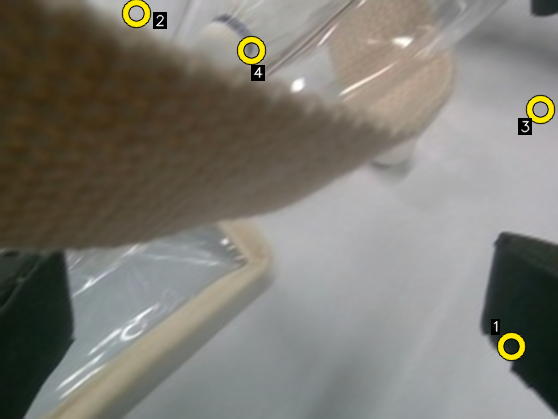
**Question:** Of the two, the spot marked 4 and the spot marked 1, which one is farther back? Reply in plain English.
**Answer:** Between the spot marked 4 and the spot marked 1, the greater distance from the camera belongs to the spot marked 4.

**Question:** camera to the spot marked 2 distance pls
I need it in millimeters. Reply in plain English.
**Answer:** The spot marked 2 has a depth from the camera of 297 mm.

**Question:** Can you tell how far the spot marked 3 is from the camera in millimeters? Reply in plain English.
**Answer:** From where the picture was taken, the spot marked 3 is about 306 mm away.

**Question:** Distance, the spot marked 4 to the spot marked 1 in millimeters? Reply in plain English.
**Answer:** Between the spot marked 4 and the spot marked 1, the distance is 222 mm.

